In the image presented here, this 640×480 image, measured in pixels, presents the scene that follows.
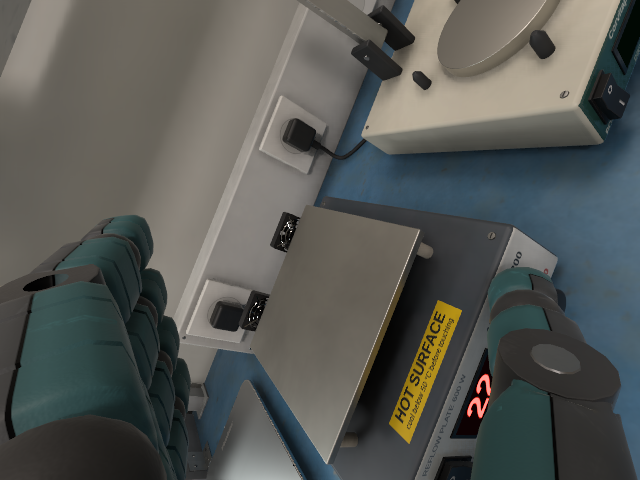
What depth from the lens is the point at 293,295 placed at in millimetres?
303

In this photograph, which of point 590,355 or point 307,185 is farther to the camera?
point 307,185

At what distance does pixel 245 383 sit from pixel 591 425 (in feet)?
1.560

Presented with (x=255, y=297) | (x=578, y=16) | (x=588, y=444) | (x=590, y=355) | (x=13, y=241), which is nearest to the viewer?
(x=588, y=444)

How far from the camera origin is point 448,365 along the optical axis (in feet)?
0.623

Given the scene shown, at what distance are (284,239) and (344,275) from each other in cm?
11.6

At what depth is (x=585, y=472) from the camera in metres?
0.070

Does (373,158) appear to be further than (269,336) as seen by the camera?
Yes

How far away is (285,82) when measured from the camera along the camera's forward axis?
1.537 feet

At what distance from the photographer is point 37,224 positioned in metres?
0.496

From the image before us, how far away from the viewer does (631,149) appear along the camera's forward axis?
213 millimetres

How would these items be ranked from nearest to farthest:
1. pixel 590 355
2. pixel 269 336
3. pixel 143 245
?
pixel 590 355 < pixel 143 245 < pixel 269 336

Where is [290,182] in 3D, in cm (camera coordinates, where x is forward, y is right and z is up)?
(50.2, -4.5, 8.8)

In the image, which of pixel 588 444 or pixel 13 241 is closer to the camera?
pixel 588 444

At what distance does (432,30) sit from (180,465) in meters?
0.404

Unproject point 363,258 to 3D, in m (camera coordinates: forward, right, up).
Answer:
(0.241, 0.032, -0.014)

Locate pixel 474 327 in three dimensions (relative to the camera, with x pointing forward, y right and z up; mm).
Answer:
(187, 88, -50)

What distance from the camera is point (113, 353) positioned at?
5.9cm

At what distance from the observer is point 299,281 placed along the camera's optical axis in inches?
11.91

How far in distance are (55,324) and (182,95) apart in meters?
0.587

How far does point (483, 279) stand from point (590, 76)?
13.8cm

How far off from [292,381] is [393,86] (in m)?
0.314

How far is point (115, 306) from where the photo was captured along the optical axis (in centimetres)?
8.2
